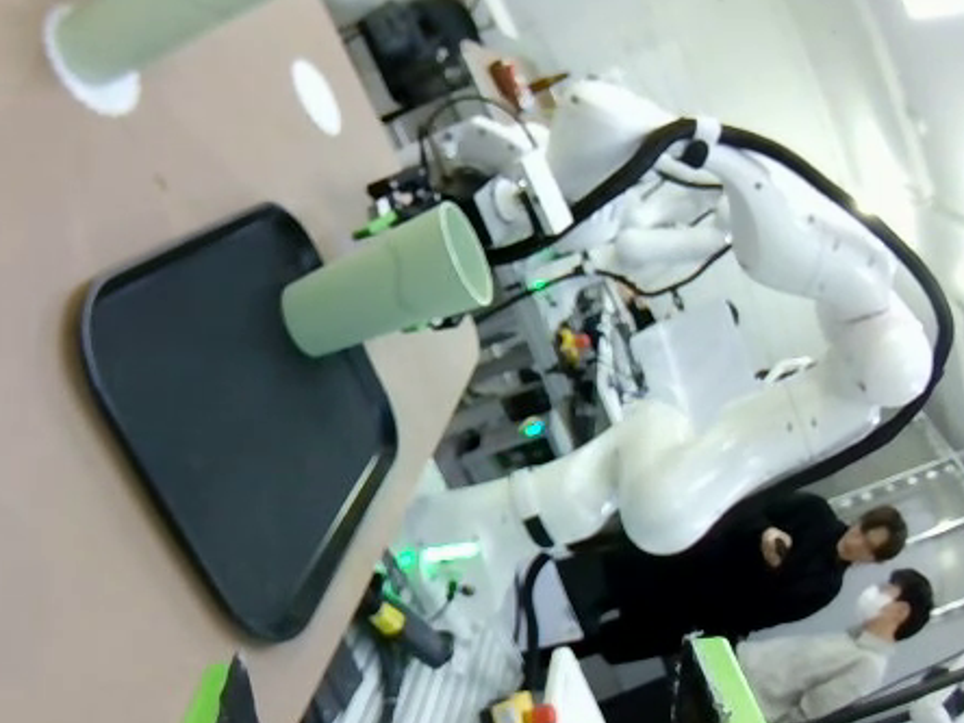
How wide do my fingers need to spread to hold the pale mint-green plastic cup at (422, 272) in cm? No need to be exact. 8
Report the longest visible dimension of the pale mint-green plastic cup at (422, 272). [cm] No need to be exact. 17
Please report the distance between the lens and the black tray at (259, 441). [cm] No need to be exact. 57
